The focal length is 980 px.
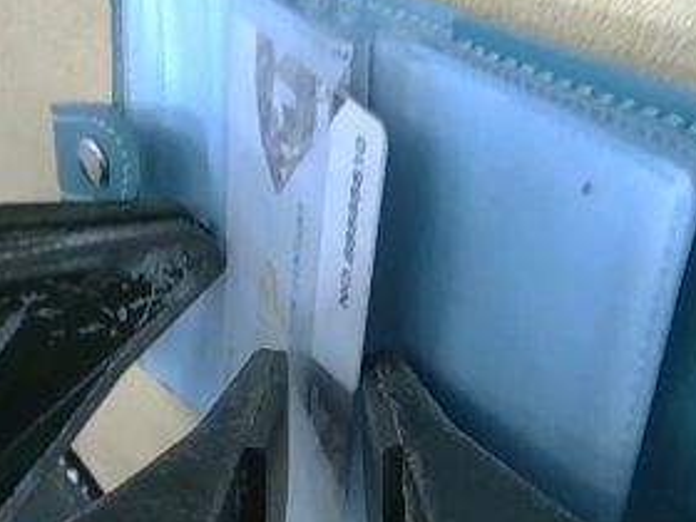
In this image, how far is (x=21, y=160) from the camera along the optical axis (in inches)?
11.38

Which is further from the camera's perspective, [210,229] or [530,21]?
[210,229]

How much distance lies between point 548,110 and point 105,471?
8.81 inches

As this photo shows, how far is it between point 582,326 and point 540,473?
2.2cm

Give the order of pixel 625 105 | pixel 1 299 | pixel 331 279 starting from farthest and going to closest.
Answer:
pixel 1 299 → pixel 331 279 → pixel 625 105

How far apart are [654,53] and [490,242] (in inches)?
1.10

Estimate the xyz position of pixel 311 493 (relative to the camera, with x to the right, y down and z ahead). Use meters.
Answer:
(-0.006, 0.037, 0.156)

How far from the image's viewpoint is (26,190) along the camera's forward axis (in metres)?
0.291

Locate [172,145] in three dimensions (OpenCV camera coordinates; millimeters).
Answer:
(-33, -22, 186)

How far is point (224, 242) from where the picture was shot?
0.174m

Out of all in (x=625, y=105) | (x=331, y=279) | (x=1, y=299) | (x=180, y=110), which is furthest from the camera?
(x=180, y=110)

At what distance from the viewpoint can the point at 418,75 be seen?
0.122 meters

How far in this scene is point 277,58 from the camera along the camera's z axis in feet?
0.466

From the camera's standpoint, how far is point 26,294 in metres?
0.160

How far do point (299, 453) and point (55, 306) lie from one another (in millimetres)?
48

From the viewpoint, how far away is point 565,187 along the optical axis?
10.4cm

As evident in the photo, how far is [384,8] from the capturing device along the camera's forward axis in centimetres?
13.6

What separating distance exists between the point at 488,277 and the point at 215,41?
0.236 feet

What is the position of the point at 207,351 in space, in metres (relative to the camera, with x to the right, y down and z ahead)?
(-0.028, 0.018, 0.192)

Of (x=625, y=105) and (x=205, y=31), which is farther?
(x=205, y=31)

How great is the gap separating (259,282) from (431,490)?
0.078 meters

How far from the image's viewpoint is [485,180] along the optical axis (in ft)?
0.378

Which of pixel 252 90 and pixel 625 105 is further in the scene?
pixel 252 90
